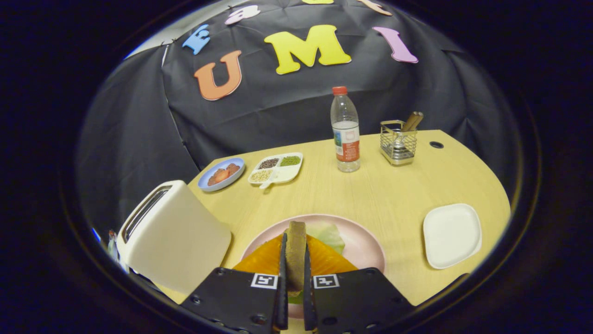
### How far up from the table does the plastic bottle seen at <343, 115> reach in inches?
8.4 in

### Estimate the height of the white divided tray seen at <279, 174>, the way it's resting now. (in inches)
0.6 in

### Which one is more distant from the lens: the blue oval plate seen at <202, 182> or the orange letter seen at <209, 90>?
the orange letter

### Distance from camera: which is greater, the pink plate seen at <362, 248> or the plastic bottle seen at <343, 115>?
the plastic bottle

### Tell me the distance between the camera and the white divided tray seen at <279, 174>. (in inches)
16.4 in

